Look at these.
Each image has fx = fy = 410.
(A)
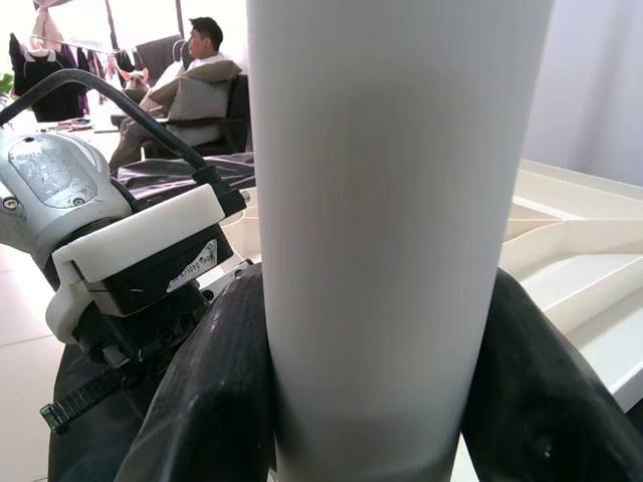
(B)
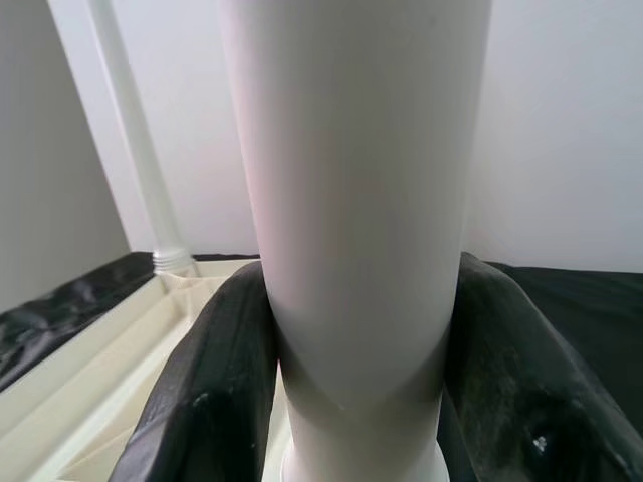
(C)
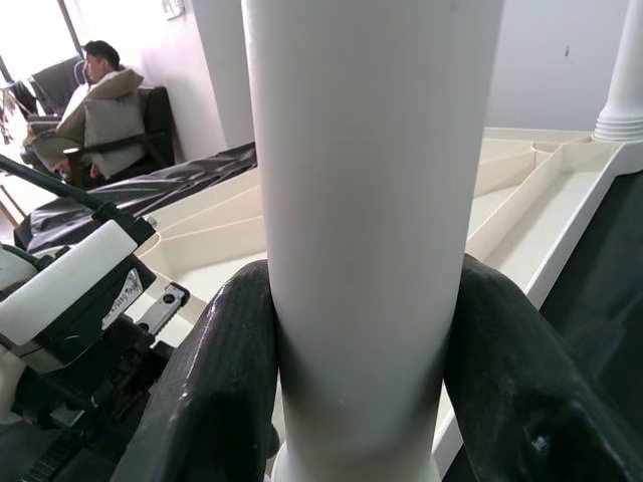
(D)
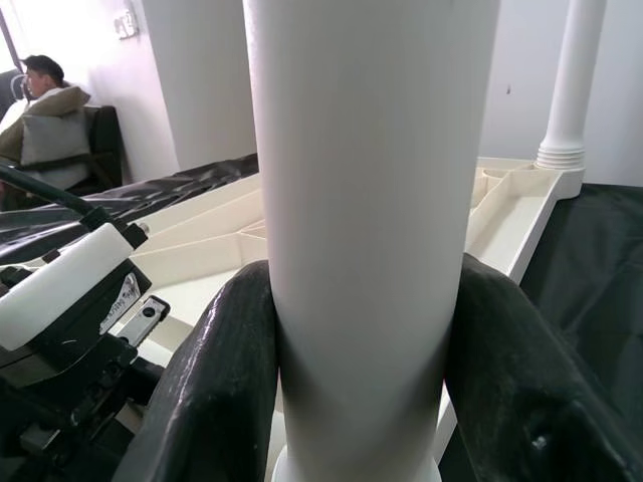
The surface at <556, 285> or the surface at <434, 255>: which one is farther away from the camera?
surface at <556, 285>

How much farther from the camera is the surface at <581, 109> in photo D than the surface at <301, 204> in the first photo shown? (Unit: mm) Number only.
416

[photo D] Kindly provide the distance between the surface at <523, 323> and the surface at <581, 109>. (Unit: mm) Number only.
511

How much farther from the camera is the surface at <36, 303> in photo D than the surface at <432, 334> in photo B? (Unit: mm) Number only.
46

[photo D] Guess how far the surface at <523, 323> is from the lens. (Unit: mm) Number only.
63

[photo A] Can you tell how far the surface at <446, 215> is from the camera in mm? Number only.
53

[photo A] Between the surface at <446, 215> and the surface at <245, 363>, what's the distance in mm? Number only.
34

